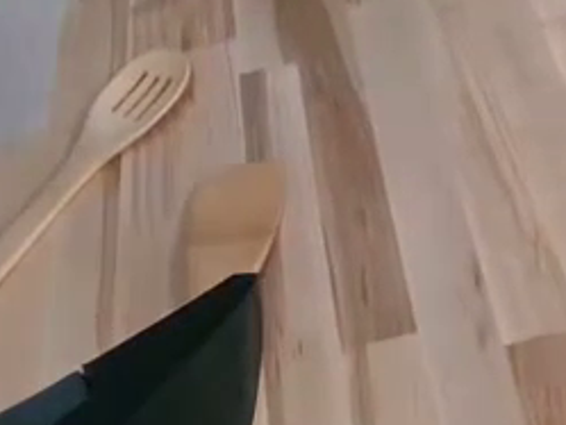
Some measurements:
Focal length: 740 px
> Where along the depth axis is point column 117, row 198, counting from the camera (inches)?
roughly 20 in
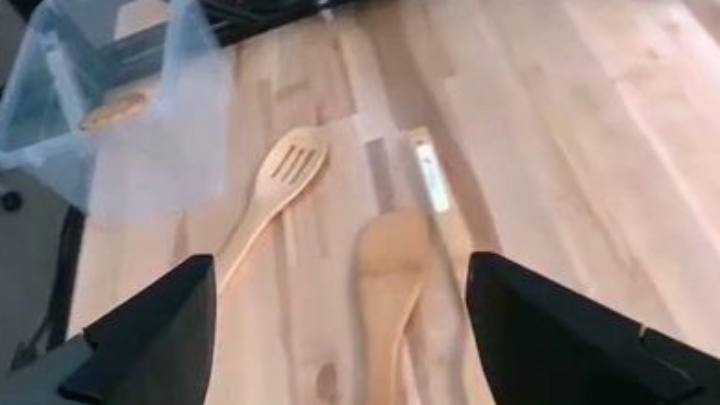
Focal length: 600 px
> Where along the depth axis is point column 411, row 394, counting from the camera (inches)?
roughly 17 in
